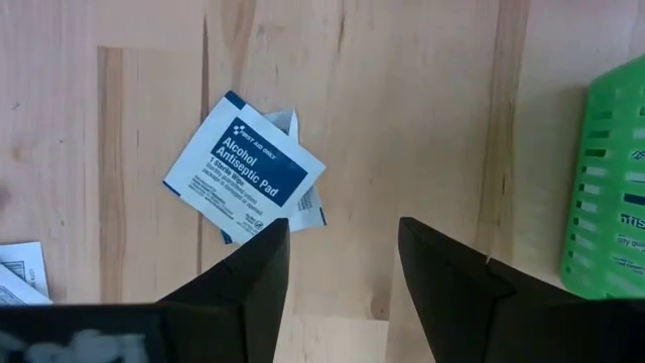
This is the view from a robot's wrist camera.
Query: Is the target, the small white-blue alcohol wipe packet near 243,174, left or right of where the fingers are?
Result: left
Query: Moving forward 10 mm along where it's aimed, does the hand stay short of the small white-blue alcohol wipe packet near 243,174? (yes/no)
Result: yes
